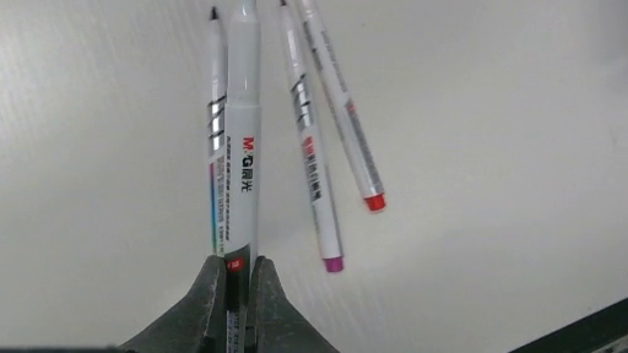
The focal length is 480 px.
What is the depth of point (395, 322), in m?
0.249
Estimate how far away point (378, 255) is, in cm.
24.5
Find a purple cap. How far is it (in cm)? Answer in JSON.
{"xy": [333, 264], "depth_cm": 23.2}
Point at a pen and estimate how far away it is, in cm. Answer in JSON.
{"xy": [321, 201], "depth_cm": 22.9}
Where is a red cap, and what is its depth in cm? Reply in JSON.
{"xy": [377, 202], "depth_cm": 23.6}
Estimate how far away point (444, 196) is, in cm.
25.3
